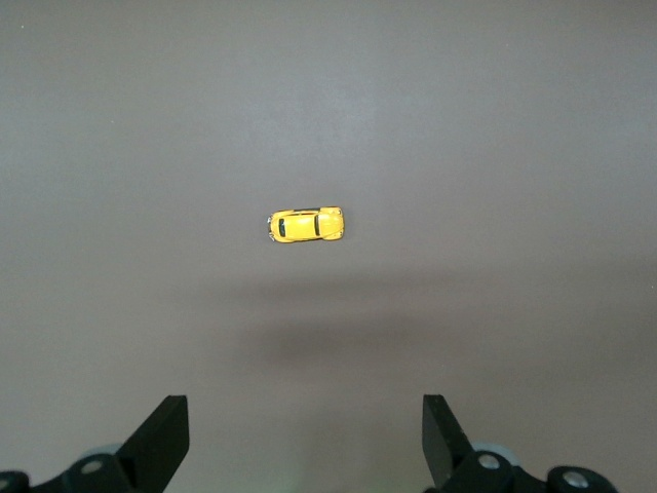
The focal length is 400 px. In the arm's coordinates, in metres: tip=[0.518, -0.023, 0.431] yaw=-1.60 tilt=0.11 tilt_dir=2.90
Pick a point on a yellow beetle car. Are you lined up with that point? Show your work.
Yellow beetle car: at (322, 223)
Spot straight below the gripper: (331, 237)
Error right in the picture: about -0.012 m
Error up in the picture: about 0.021 m
Picture right, in the arm's axes = (cos(yaw), sin(yaw)) = (cos(-1.60), sin(-1.60)) = (-0.029, -1.000)
Picture up, in the arm's axes = (-sin(yaw), cos(yaw)) = (1.000, -0.029)
Move = error right * picture right + error up * picture up = -0.012 * (-0.029, -1.000) + 0.021 * (1.000, -0.029) = (0.021, 0.011) m
Target = tip + move = (0.518, -0.023) + (0.021, 0.011) = (0.539, -0.012) m
Distance to move = sqrt(0.021^2 + 0.011^2) = 0.024 m
Lined up (within 0.02 m)? 0.024 >= 0.02, so no
